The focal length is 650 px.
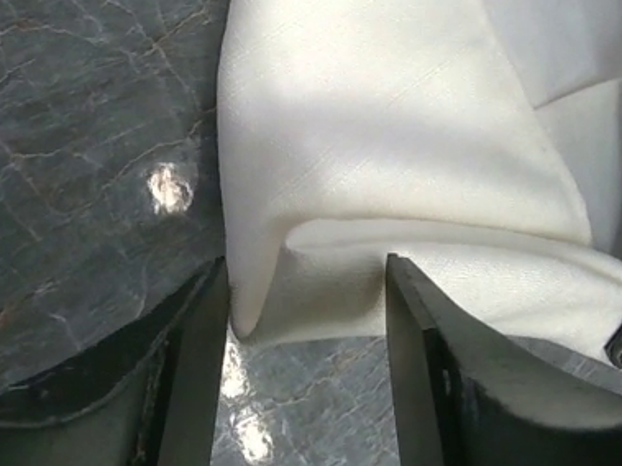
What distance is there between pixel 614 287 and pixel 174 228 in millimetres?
159

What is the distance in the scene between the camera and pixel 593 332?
0.240m

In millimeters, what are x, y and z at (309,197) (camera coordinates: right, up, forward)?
(0, 10, 178)

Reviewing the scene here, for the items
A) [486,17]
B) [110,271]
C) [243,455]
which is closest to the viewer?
[110,271]

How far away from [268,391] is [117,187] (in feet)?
0.242

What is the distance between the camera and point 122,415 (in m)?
0.070

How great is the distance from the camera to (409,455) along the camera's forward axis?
0.355 ft

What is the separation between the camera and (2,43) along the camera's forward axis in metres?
0.149

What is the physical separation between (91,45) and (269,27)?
0.156 feet

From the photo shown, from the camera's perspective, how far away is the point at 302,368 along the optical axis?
0.197 meters

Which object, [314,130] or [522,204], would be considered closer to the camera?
[314,130]

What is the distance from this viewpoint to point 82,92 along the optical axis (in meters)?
0.159

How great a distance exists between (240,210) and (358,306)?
41 millimetres

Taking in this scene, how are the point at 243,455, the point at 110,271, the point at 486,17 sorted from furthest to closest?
the point at 486,17, the point at 243,455, the point at 110,271

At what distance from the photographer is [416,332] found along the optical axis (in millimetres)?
101

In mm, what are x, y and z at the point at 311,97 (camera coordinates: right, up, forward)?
(0, 39, 181)

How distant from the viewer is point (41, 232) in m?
0.157

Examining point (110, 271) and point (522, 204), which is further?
point (522, 204)

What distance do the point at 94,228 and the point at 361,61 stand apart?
0.090 m

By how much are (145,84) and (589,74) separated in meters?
0.171

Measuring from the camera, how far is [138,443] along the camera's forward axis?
0.242ft

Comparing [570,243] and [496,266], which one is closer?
[496,266]

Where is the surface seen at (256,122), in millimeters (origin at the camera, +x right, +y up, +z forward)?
(-15, 30, 173)
